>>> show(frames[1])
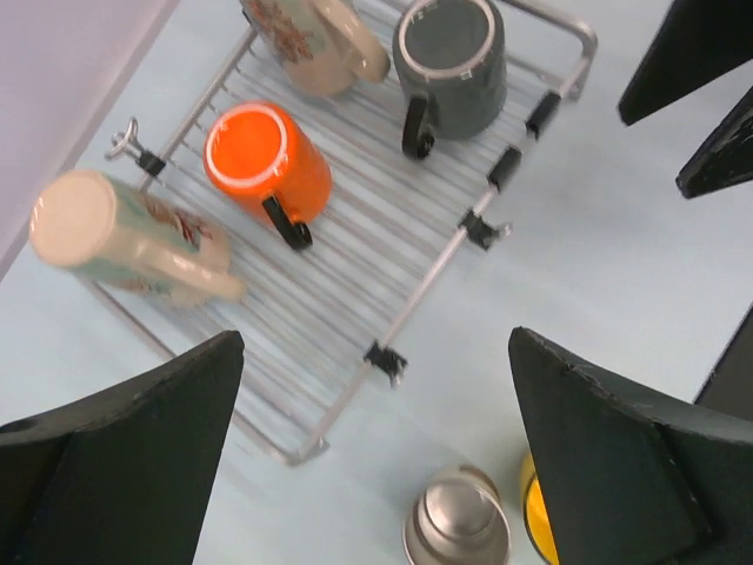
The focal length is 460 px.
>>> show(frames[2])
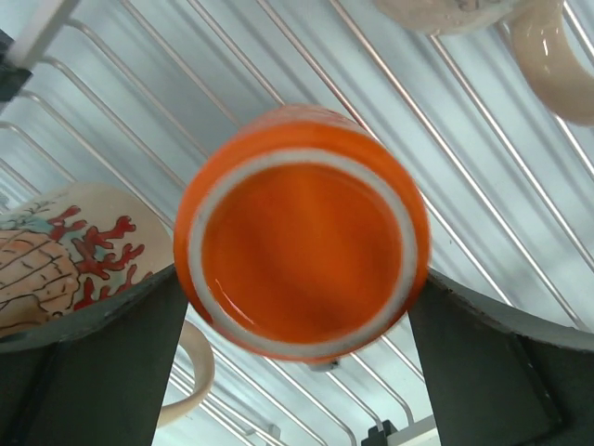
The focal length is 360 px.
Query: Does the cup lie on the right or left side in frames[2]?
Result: Right.
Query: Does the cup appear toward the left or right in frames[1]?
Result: Left.
